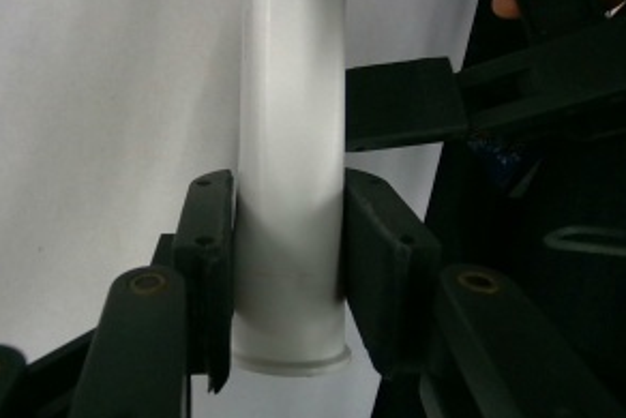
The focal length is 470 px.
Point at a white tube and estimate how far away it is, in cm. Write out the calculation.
Location: (288, 320)
Opposite edges: (241, 148), (341, 148)
Span in pixels = 341 - 241 = 100 px
True span: about 1.7 cm
Depth = focal length * true span / span in pixels = 470 * 1.7 / 100 = 8.0 cm
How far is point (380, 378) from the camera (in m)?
0.191
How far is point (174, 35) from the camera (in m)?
0.170
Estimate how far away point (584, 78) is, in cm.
11.7
